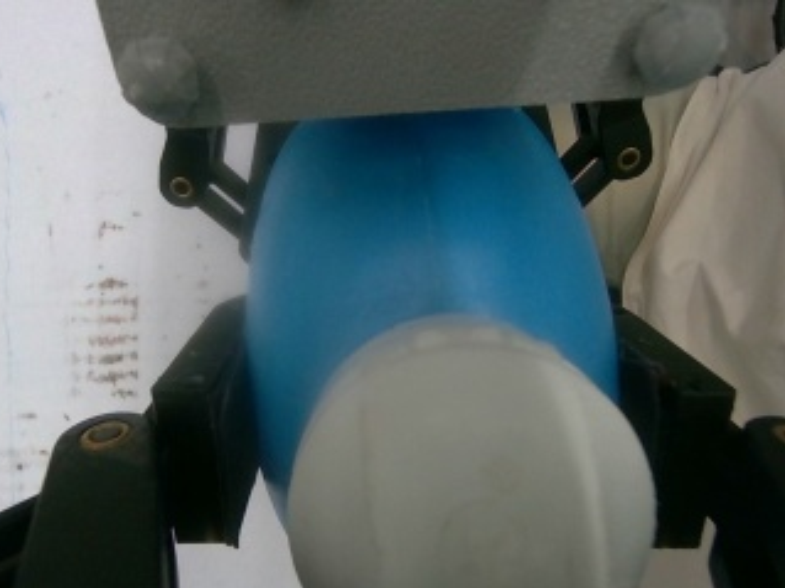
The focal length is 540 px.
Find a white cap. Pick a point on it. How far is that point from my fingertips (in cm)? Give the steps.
Where the fingertips would meet: at (410, 331), depth ≈ 11.4 cm
White cap: at (471, 476), depth ≈ 5.2 cm
Forward = object depth − fingertip depth = 5.2 − 11.4 = -6.2 cm
Right of the fingertips ≈ 0.1 cm
Down from the fingertips ≈ 1.0 cm
Straight-line distance = √(forward² + right² + down²) = √((-6.2)² + 0.1² + 1.0²) = 6.3 cm
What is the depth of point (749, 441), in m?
0.068
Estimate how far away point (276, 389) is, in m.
0.078
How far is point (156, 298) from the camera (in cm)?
31.9
